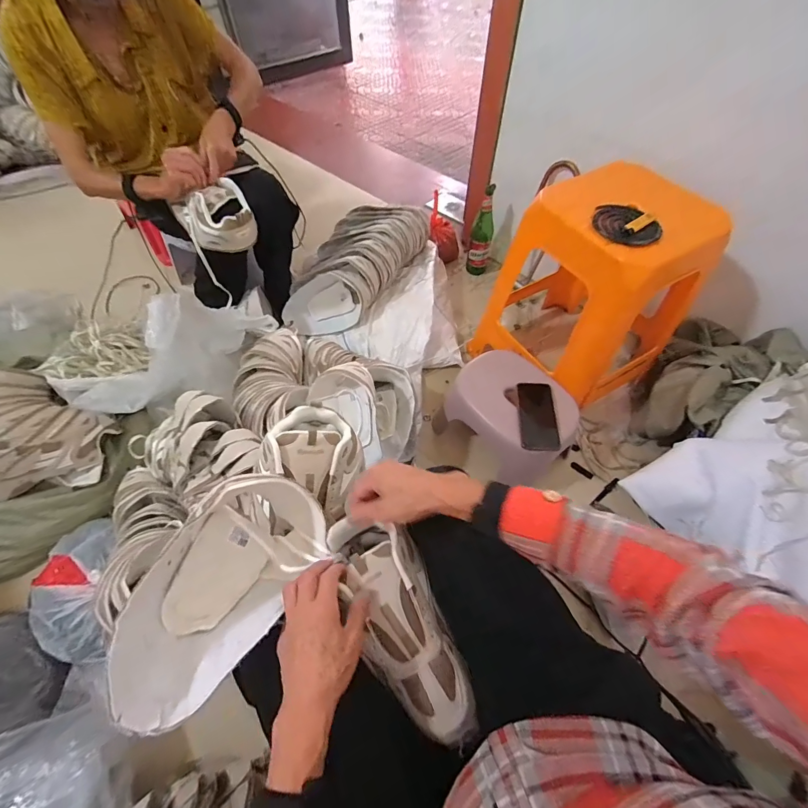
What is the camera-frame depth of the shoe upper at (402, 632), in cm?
44.8
